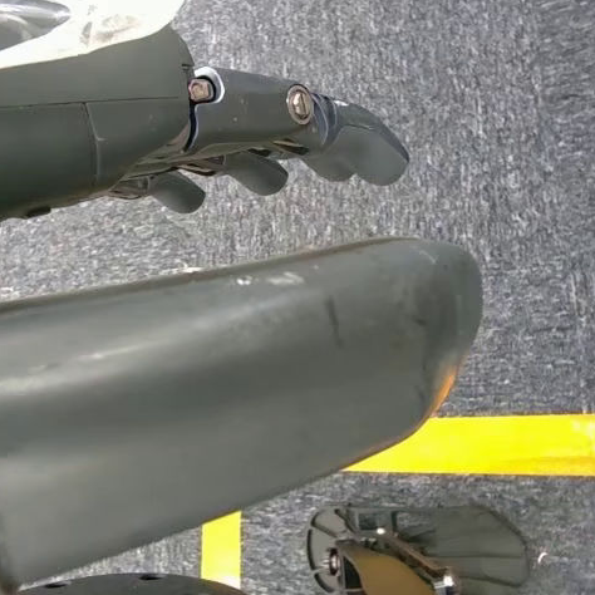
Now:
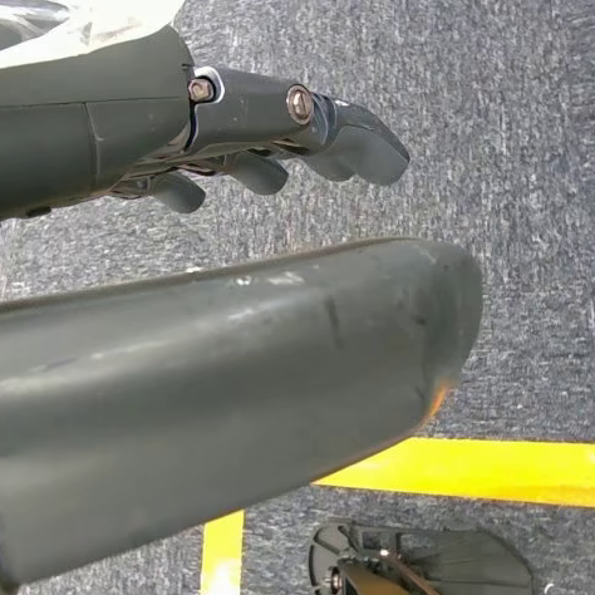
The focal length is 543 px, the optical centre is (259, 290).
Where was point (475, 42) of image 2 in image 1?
[448, 29]
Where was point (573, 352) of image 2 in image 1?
[555, 325]
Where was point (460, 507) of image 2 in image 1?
[453, 484]
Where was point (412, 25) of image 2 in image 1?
[386, 16]
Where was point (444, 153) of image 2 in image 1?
[423, 139]
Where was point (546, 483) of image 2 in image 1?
[536, 455]
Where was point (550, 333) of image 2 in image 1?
[533, 308]
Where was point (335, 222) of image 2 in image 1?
[319, 212]
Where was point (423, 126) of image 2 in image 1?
[401, 113]
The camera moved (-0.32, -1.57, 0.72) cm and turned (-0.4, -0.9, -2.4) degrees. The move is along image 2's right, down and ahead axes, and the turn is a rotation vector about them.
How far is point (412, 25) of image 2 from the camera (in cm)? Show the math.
Same point in image 1: (386, 16)
Lens distortion: small
Without the rotation = (386, 16) rotated by (0.4, 0.9, 2.4) degrees = (407, 16)
Disparity in y = 16 - 25 = -9 px, too small to triangulate
Estimated depth ≈ 68.1 cm
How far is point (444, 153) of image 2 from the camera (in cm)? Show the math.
Same point in image 1: (423, 139)
Lens distortion: small
Without the rotation = (423, 139) rotated by (0.4, 0.9, 2.4) degrees = (439, 141)
Disparity in y = 141 - 153 = -12 px
Pixels from centre = 141 - 290 = -149 px
Depth = (focal length * move down - pixels from centre * move ahead) / disparity = (543 * (-1.57) - (-149) * 0.72) / (-12) = (-852.51 - (-107.28)) / (-12) = -745.23 / (-12) = 62.1 cm
